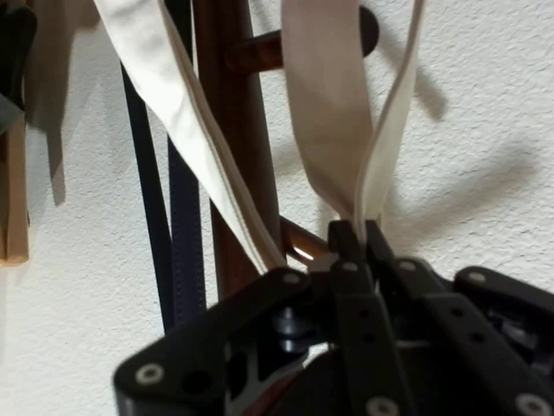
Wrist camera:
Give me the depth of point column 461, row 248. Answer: Approx. 392 millimeters
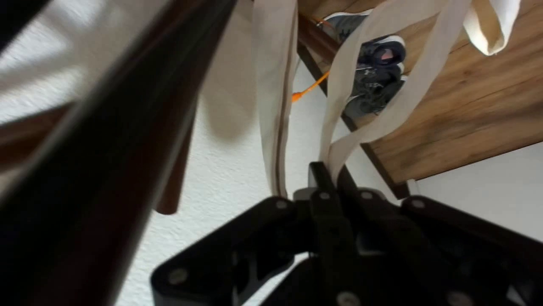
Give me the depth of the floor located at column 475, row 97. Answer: Approx. 1364 millimeters
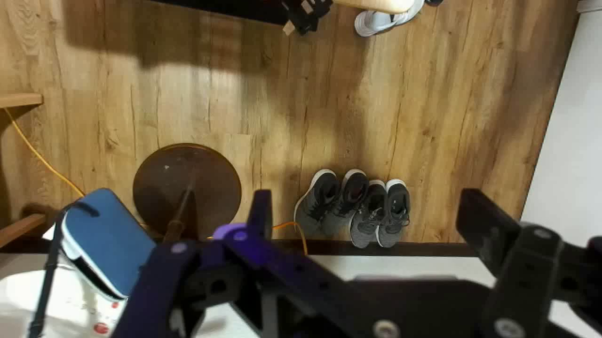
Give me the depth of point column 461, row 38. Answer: Approx. 1354 millimeters
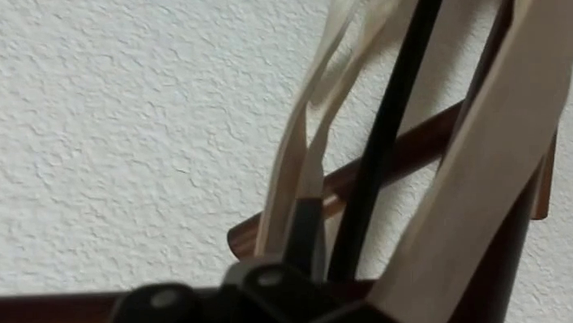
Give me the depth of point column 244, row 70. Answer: Approx. 495 millimeters
